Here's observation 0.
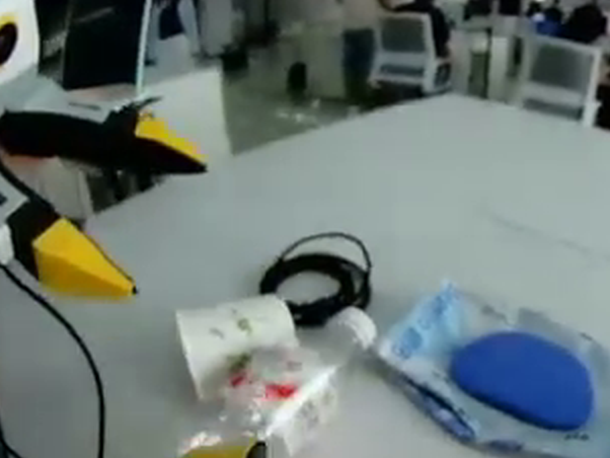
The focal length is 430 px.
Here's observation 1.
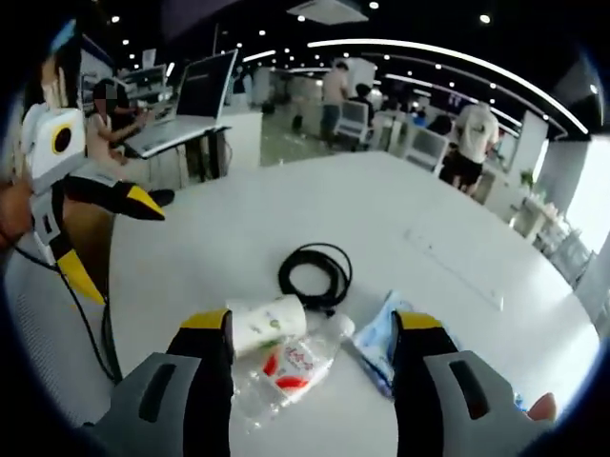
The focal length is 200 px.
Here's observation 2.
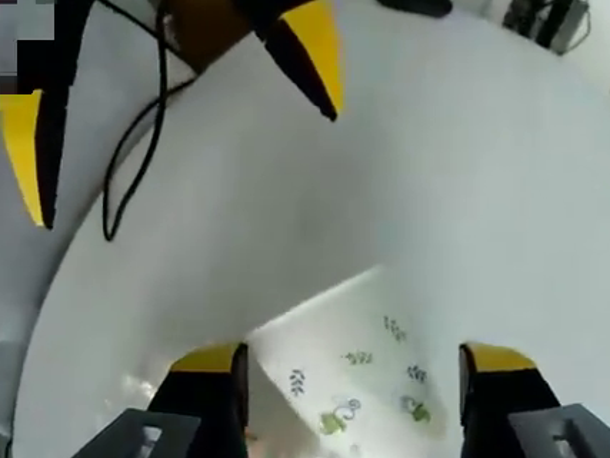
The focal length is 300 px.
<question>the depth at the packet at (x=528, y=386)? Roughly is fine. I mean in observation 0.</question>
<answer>25 cm</answer>
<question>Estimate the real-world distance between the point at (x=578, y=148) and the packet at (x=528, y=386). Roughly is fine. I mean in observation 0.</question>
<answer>65 cm</answer>
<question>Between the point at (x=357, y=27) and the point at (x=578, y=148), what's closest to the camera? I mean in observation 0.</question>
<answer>The point at (x=578, y=148)</answer>
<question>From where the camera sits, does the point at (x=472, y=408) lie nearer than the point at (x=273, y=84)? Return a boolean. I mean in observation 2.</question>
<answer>True</answer>
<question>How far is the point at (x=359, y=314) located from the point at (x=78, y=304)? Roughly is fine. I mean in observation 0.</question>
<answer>33 cm</answer>
